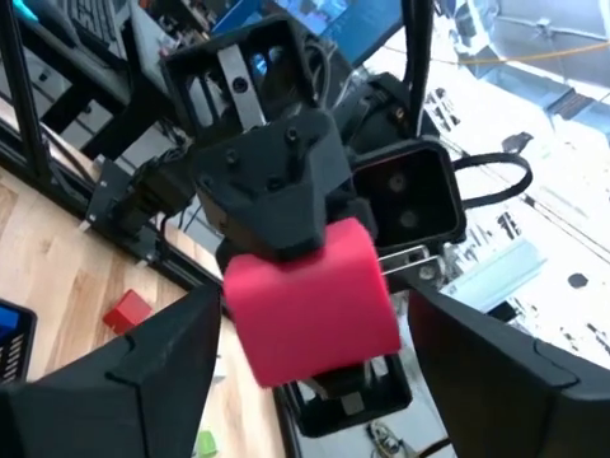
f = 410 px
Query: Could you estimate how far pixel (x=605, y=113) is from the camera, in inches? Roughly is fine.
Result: 134 inches.
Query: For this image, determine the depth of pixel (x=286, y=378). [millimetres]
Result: 101 millimetres.
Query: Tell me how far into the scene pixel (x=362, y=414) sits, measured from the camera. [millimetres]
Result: 188 millimetres.
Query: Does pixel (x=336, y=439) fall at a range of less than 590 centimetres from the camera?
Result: Yep.
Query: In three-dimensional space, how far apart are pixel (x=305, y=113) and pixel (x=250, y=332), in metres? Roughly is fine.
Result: 0.09 metres.
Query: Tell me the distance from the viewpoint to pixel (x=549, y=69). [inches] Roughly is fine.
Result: 148 inches.
